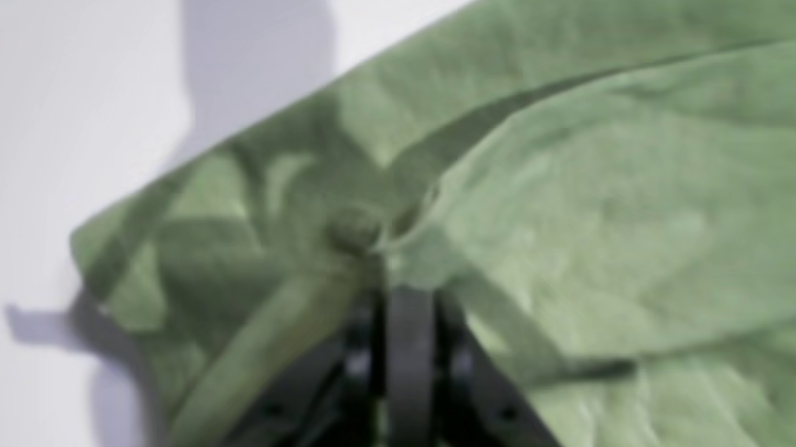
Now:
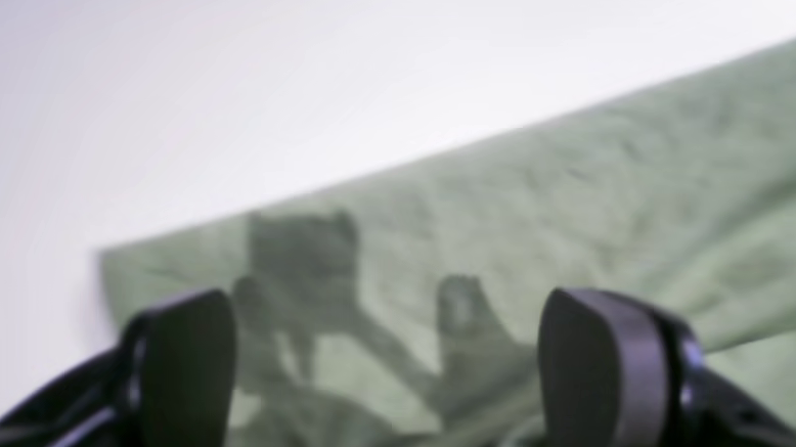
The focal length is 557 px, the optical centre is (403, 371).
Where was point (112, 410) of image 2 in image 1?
on the gripper
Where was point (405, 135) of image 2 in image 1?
out of view
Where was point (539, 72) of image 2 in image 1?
out of view
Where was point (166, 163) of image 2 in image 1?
out of view
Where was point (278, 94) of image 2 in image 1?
out of view
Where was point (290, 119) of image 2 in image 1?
out of view
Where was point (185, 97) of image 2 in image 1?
out of view
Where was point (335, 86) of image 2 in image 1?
out of view
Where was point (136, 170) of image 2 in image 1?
out of view
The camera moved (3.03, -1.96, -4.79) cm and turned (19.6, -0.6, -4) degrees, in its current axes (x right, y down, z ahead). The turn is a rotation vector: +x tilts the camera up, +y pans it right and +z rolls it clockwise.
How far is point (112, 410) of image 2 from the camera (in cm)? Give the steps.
Same point in image 1: it moves with the camera, so can't triangulate
Depth ≈ 7.4 cm
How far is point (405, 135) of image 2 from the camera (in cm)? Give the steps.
Same point in image 1: out of view, so can't triangulate
Depth ≈ 21.7 cm
